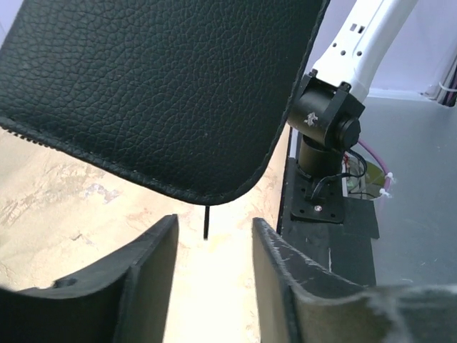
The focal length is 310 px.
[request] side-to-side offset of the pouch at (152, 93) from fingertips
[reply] 1.4 centimeters to the left
